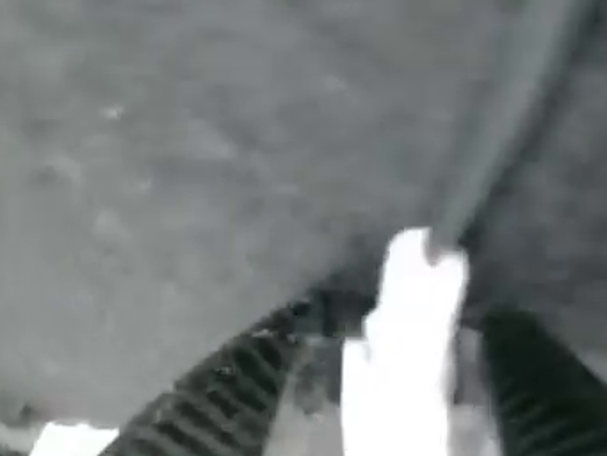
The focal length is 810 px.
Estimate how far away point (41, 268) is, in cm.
14.7
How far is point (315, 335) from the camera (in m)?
0.118
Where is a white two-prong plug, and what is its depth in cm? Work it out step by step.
Position in the image: (404, 373)
Edges: (342, 355), (452, 365)
Apparent size = sqrt((452 - 342)^2 + (365 - 355)^2) = 110 px
Physical size ≈ 1.7 cm
Distance = focal length * physical size / apparent size = 810 * 1.7 / 110 = 12.5 cm
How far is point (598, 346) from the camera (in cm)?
12.2
